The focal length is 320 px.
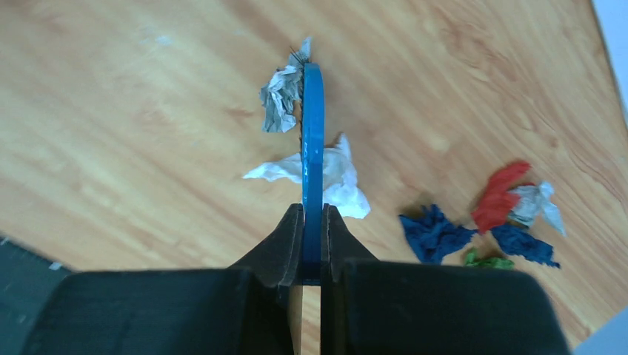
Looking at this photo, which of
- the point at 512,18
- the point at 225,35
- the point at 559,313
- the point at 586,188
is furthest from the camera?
the point at 559,313

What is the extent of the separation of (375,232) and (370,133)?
0.098 metres

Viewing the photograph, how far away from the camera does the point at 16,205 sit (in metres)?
0.255

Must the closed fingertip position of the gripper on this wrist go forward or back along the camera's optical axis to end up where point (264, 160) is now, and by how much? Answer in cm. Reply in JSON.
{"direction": "forward", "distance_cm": 12.0}

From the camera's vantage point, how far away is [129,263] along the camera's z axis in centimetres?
28.6

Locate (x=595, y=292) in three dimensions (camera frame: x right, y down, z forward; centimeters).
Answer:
(34.0, 14.0, 37.7)

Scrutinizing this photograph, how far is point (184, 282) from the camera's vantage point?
0.110 ft

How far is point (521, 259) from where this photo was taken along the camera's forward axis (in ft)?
1.131

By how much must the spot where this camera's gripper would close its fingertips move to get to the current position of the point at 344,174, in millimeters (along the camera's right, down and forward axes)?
(35, -19, 123)

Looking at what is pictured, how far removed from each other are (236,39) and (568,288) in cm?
44.7

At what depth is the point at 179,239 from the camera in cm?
28.4

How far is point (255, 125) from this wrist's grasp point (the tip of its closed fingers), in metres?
0.130

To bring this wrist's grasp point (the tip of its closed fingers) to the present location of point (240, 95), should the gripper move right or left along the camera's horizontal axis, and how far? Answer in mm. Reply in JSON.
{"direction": "left", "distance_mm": 49}

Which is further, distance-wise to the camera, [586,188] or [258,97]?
[586,188]

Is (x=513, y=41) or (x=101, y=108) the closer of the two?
(x=101, y=108)

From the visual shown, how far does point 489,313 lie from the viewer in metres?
0.031

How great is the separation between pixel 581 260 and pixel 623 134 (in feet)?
0.478

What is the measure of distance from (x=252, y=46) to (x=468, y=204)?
0.810ft

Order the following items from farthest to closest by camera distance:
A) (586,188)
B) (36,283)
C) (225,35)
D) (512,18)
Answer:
(586,188) > (36,283) > (512,18) > (225,35)

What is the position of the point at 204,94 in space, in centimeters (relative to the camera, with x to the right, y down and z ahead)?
(-8.2, -6.3, 24.5)

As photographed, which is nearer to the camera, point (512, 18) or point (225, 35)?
point (225, 35)

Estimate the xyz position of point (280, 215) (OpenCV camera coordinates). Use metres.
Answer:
(-0.028, 0.036, 0.289)

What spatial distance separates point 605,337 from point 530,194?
0.294m

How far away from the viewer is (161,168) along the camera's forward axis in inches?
10.27

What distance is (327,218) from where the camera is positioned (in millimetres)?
117

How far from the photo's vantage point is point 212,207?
0.911 feet
